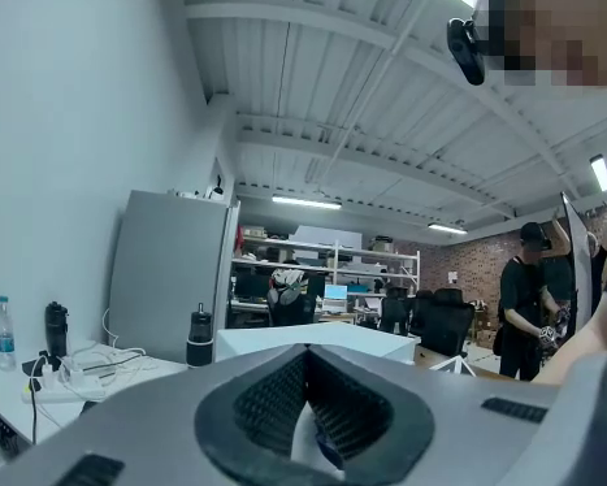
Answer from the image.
i need the depth for the spot at (276,295)
A rough figure will do.
Answer: Around 1.7 m.
How much distance lies between the spot at (280,177) and the spot at (368,191), point to point? A rough figure will do.
Answer: roughly 1.7 m
How far back from the spot at (326,144) is the spot at (280,177) along the optical axis? A rough figure will do.
Answer: Estimated 1.0 m.
Which is at a greater distance from the camera, the spot at (368,191) or the spot at (180,116)?
Answer: The spot at (368,191) is further.
What's the depth of the spot at (229,278) in this frame? A rough figure will do.
Answer: The depth is 0.9 m.
Determine the distance from the spot at (391,203) to the spot at (229,278). A rough figure will do.
Answer: I'd say 3.9 m.
Using depth, how far is the spot at (276,295) from the spot at (326,144)? A rough figure will do.
Answer: Close to 1.9 m.
In this picture, how far from the camera is the spot at (391,203)? A rough figure will do.
Answer: Approximately 3.9 m.
